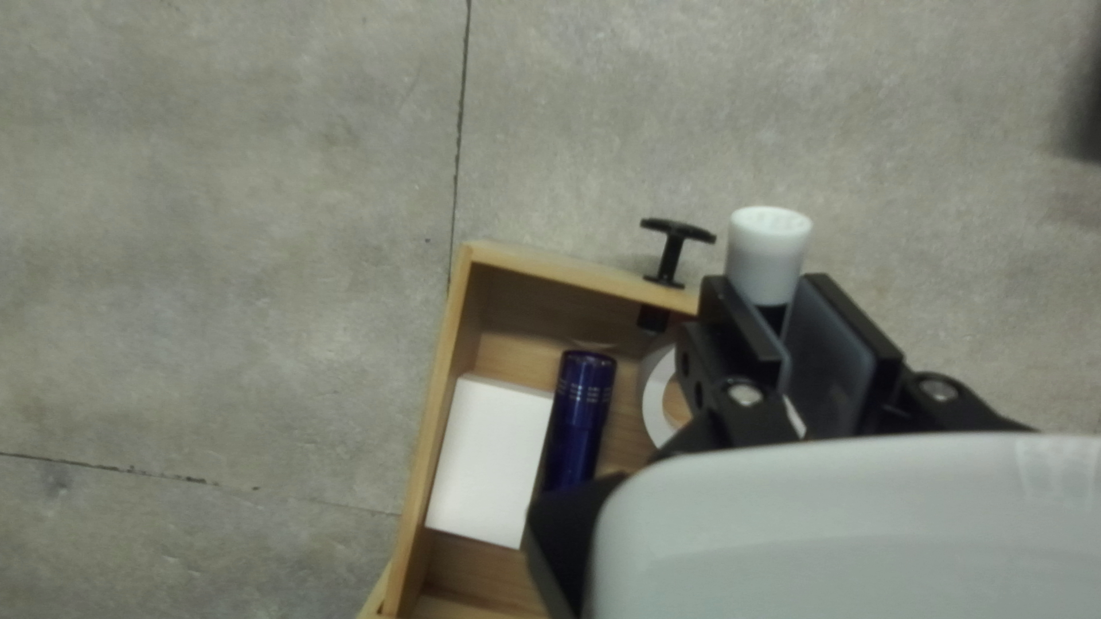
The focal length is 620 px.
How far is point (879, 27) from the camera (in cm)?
26.0
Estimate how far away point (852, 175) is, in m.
0.27
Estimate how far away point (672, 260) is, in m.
0.25
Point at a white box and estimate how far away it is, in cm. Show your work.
Position in the image: (491, 452)
Edges: (472, 537), (507, 382)
Size in pixels = √((507 − 472)² + (537 − 382)²) = 159 px
True size ≈ 6.9 cm
Distance from the camera = focal length × true size ÷ size in pixels = 620 × 6.9 ÷ 159 = 26.9 cm
